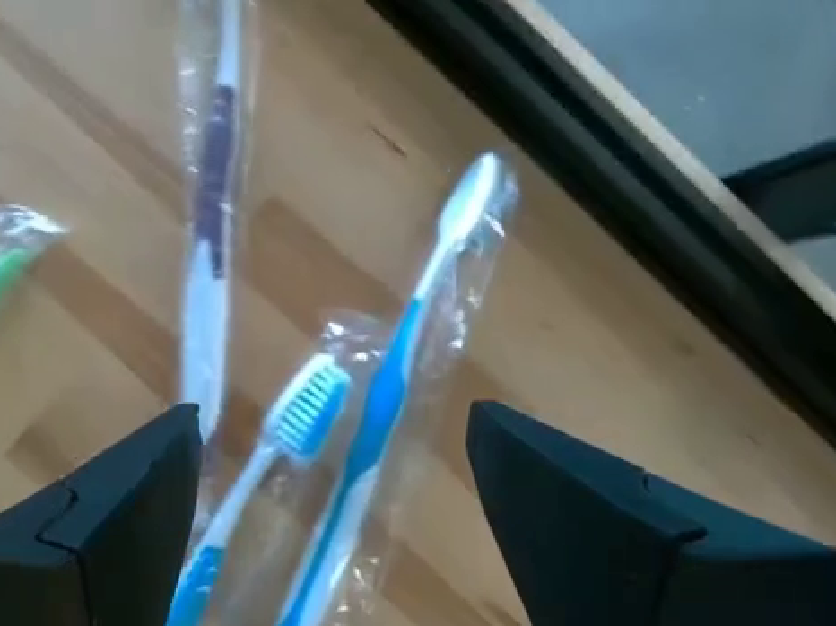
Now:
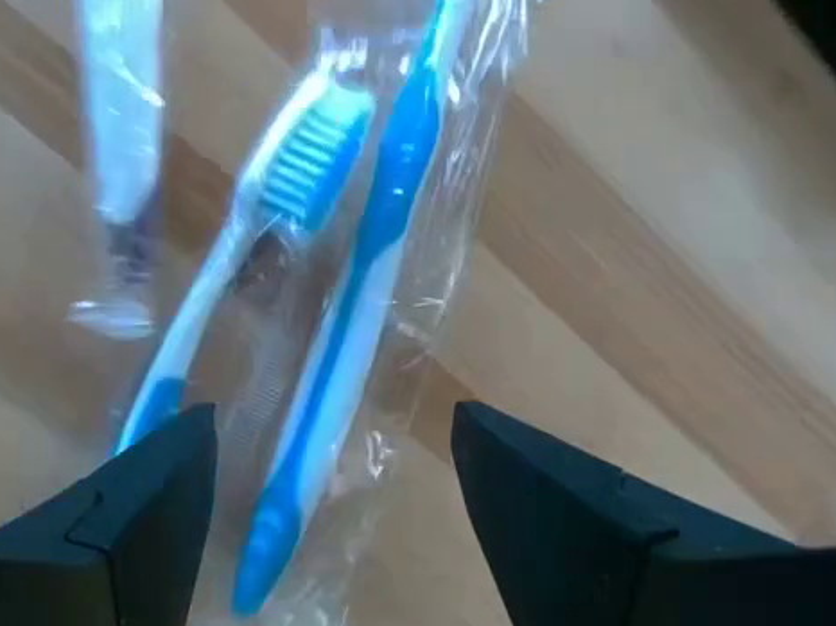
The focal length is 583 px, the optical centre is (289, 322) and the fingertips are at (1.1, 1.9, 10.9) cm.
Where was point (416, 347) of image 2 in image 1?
[386, 530]
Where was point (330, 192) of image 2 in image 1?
[321, 432]
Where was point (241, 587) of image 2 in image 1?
out of view
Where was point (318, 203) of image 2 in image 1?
[311, 440]
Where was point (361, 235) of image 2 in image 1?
[350, 458]
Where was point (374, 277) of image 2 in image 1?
[359, 485]
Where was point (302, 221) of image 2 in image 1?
[299, 452]
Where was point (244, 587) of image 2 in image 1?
out of view
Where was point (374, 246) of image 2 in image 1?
[359, 466]
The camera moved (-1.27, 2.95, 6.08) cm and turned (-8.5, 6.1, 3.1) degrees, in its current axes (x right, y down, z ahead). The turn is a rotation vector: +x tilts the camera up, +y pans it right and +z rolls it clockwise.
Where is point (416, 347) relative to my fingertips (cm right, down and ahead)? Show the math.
In image 1: (386, 530)
Lens distortion: small
Corrected for the turn = (386, 530) rotated by (8.5, -6.1, -3.1) degrees = (329, 431)
Shift in x = 329 - 416 = -87 px
Pixels from centre = 329 - 289 = 40 px
Depth = (focal length × move right - pixels from centre × move ahead) / shift = (583 × (-1.27) - 40 × 6.08) / (-87) = (-740.41 - 243.2) / (-87) = -983.61 / (-87) = 11.3 cm
Right of the camera = (x - centre x) × depth / focal length = (416 - 289) × 11.3 / 583 = 2.5 cm
Down from the camera = (y - centre y) × depth / focal length = (347 - 322) × 11.3 / 583 = 0.5 cm
From the fingertips = (right, down, depth) - fingertips = (2.5, 0.5, 11.3) - (1.1, 1.9, 10.9) = (1.4, -1.4, 0.4) cm
Would closing now pinch that exact spot? maybe
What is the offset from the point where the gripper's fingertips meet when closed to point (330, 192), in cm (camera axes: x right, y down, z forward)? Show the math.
In image 1: (321, 432)
Lens distortion: small
Corrected for the turn = (321, 432) rotated by (8.5, -6.1, -3.1) degrees = (262, 344)
Shift in y = 344 - 192 = 152 px
Pixels from centre = 344 - 322 = 22 px
Depth = (focal length × move down - pixels from centre × move ahead) / shift = (583 × 2.95 - 22 × 6.08) / 152 = (1719.85 - 133.76) / 152 = 1586.09 / 152 = 10.4 cm
Right of the camera = (x - centre x) × depth / focal length = (330 - 289) × 10.4 / 583 = 0.7 cm
Down from the camera = (y - centre y) × depth / focal length = (192 - 322) × 10.4 / 583 = -2.3 cm
From the fingertips = (right, down, depth) - fingertips = (0.7, -2.3, 10.4) - (1.1, 1.9, 10.9) = (-0.4, -4.2, -0.5) cm
Would closing now pinch that exact spot? no
